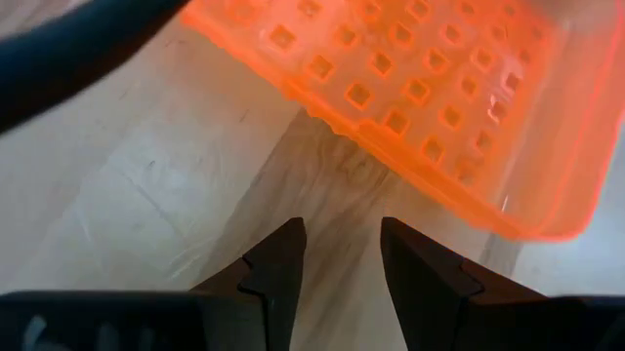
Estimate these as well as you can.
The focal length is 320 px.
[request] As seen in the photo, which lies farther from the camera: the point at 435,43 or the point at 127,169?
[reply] The point at 435,43, it's more distant.
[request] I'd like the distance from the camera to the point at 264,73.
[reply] It's roughly 0.11 m from the lens.
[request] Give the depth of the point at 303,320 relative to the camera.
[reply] 0.11 m from the camera.
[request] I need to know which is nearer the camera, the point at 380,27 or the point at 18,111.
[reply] The closer one is the point at 18,111.
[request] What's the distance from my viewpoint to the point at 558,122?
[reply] Close to 0.14 m.
